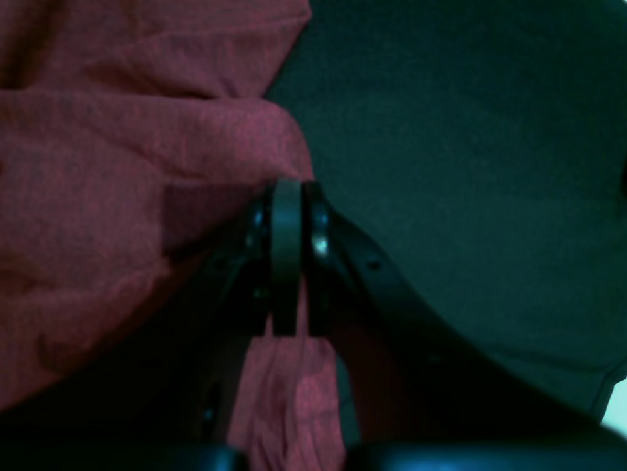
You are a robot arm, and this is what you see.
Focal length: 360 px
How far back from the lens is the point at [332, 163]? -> Around 7.1 in
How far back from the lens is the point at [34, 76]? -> Around 4.8 in
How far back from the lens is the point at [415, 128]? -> Around 7.4 in
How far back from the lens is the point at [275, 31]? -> Around 6.1 in
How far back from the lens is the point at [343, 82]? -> Around 6.9 in
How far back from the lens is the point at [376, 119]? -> Around 7.2 in
